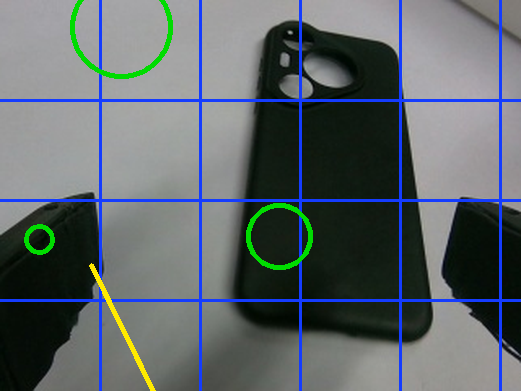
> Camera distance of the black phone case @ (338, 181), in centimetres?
~15.8 cm
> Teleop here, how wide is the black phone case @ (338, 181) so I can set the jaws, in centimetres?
~7.7 cm
